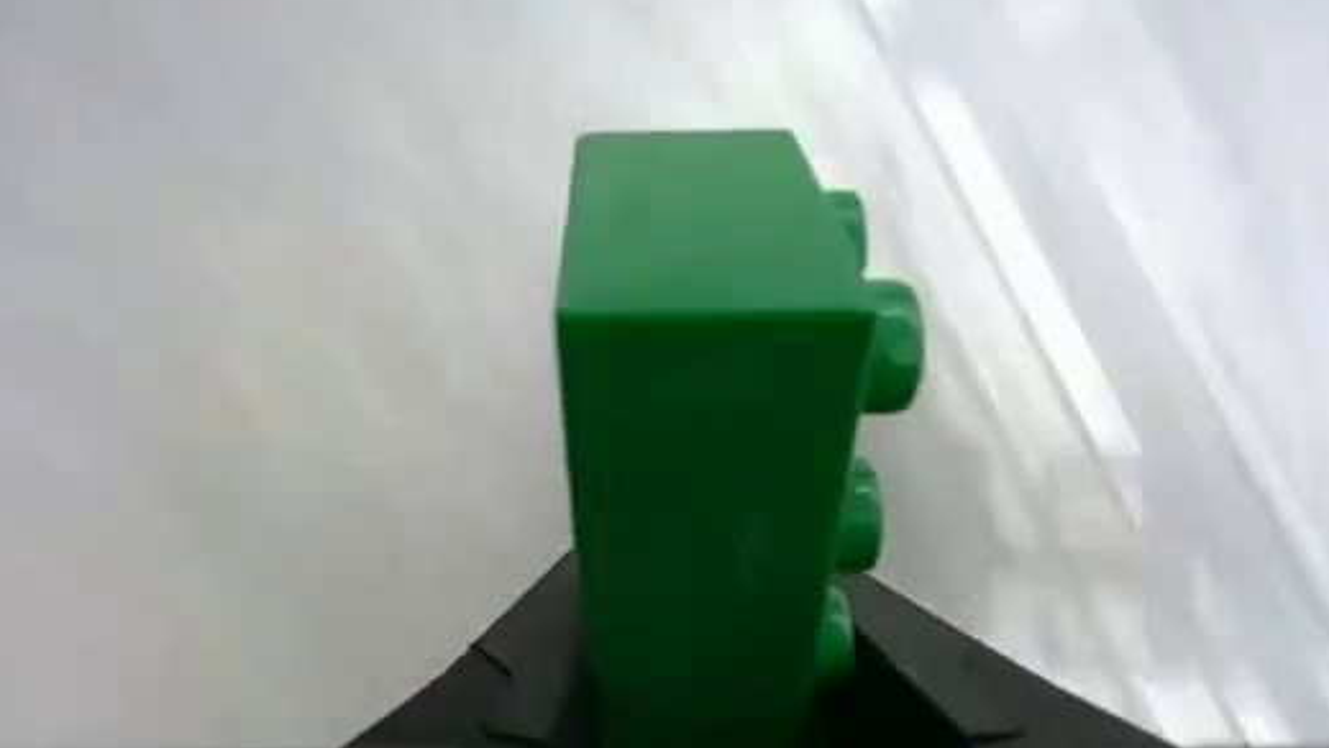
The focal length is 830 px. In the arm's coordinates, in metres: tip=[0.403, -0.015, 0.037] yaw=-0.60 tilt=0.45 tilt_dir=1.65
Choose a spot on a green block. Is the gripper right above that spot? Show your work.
Green block: pixel (710, 467)
Going straight down, the gripper lands at: (686, 581)
Offset right in the picture ≈ 0.011 m
Offset up in the picture ≈ 0.017 m
Picture right, in the arm's axes = (cos(yaw), sin(yaw)) = (cos(-0.60), sin(-0.60)) = (0.825, -0.565)
Picture up, in the arm's axes = (-sin(yaw), cos(yaw)) = (0.565, 0.825)
Move = offset right * picture right + offset up * picture up = 0.011 * (0.825, -0.565) + 0.017 * (0.565, 0.825) = (0.019, 0.008) m
Goal = tip + move = (0.403, -0.015) + (0.019, 0.008) = (0.422, -0.007) m
Distance to move = sqrt(0.019^2 + 0.008^2) = 0.021 m
Lined up (within 0.02 m)? 0.021 >= 0.02, so no
